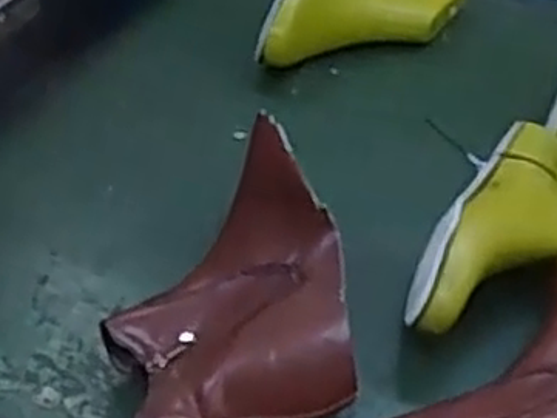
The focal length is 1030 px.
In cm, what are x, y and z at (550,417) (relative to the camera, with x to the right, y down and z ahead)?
(14.9, 11.6, 58.3)

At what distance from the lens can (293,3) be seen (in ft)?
3.126

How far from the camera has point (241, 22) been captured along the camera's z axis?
1.088 m

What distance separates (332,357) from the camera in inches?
24.40

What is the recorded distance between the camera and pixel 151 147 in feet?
2.956

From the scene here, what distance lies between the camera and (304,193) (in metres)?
0.677

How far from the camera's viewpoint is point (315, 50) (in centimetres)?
97.0

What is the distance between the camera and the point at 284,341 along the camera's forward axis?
626 mm

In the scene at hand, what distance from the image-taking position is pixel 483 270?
0.697 meters

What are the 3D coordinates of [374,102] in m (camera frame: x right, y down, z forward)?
(0.088, -0.099, 0.977)

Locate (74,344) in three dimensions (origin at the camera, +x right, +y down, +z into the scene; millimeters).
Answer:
(-143, 95, 711)

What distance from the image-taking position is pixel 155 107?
972mm
